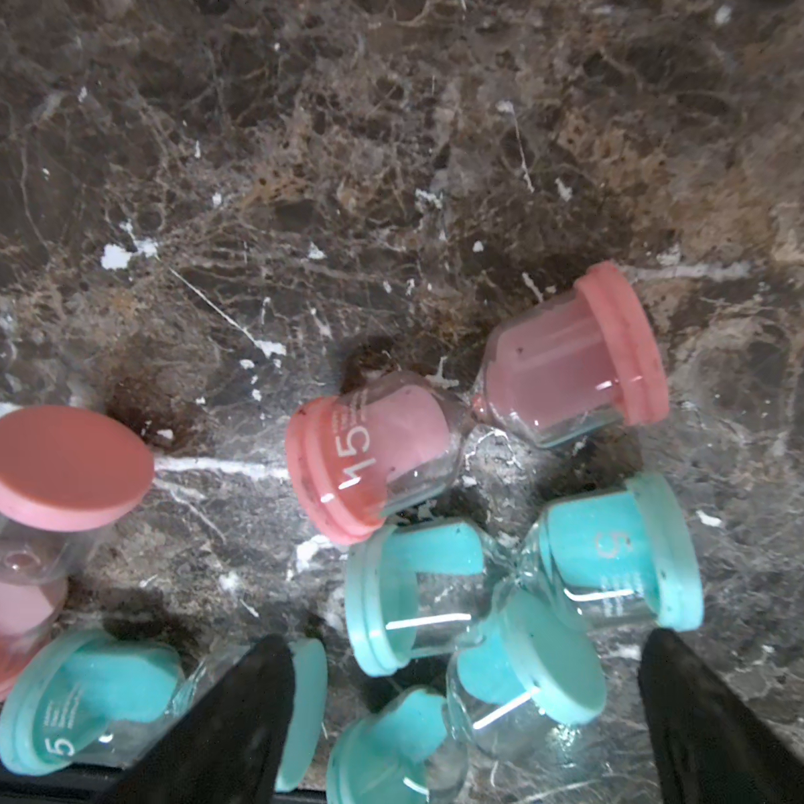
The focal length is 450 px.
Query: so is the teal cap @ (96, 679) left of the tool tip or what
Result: yep
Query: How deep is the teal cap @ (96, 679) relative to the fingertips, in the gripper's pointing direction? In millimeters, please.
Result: 42 millimeters
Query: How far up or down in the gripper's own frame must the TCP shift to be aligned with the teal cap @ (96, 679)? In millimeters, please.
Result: down 73 millimeters
